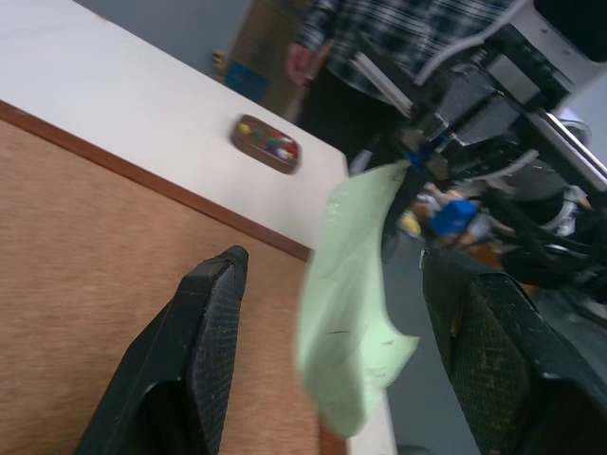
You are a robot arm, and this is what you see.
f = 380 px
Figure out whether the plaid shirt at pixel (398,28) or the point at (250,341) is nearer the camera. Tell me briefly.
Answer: The point at (250,341), it seems.
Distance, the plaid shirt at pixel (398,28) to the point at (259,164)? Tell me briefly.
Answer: Close to 0.637 m.
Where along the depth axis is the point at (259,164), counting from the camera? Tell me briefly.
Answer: Depth: 0.429 m.
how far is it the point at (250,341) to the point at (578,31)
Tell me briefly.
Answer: Around 0.209 m, point to point.
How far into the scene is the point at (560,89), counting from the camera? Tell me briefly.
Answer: Maybe 0.145 m.
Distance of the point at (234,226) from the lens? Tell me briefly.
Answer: Roughly 0.288 m from the viewpoint.
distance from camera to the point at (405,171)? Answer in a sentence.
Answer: It's roughly 0.160 m from the lens.
